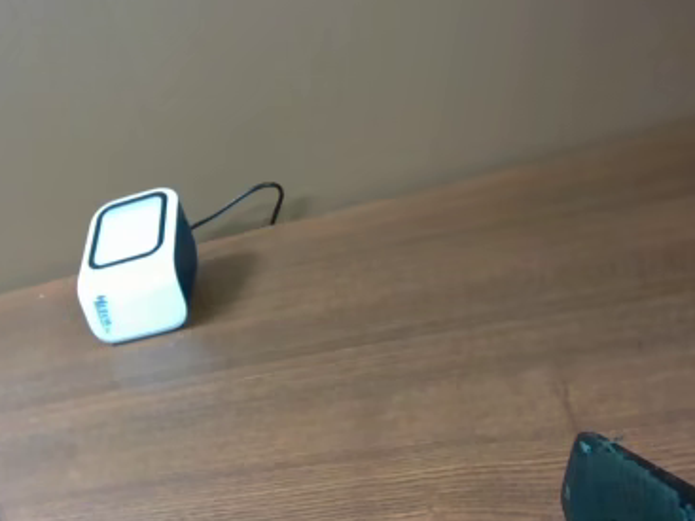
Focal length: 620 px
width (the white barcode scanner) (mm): 104
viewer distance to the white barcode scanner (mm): 512
